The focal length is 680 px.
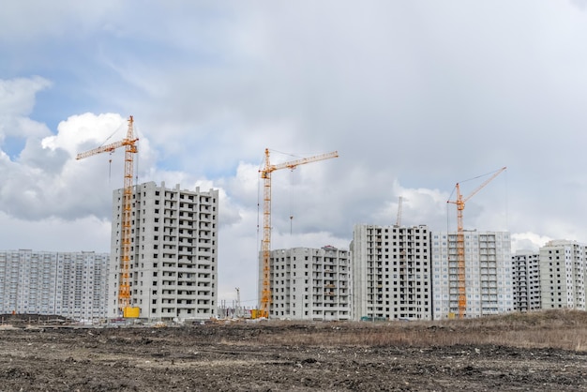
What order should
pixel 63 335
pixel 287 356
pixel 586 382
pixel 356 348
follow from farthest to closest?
pixel 63 335 > pixel 356 348 > pixel 287 356 > pixel 586 382

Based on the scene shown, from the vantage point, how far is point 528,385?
22.8 m

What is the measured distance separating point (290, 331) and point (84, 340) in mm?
27872

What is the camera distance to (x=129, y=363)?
29406mm

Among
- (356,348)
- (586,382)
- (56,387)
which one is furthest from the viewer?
(356,348)

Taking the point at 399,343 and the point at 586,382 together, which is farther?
the point at 399,343

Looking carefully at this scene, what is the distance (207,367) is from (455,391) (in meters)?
10.9

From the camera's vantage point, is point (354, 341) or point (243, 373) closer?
point (243, 373)

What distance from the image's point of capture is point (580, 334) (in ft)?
185

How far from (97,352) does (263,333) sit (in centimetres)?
3232

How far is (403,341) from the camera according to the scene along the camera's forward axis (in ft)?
157

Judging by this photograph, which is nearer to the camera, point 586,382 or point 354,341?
point 586,382

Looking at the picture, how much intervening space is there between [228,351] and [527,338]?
83.4ft

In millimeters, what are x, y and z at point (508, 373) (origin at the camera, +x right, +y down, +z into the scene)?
(8378, 6917, 26594)

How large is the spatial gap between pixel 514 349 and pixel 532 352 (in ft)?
5.79

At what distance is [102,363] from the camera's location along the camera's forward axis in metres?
29.2

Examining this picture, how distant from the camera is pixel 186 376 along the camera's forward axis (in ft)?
78.5

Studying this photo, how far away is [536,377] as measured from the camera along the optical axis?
25281 mm

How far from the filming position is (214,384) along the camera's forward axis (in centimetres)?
2156

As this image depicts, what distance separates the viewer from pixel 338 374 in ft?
82.1

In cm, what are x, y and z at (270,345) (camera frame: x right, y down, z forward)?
(-159, 1033, 4719)

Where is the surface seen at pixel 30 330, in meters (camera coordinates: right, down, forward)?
(-28.25, 14.45, 73.38)

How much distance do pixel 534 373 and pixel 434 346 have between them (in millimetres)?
17294
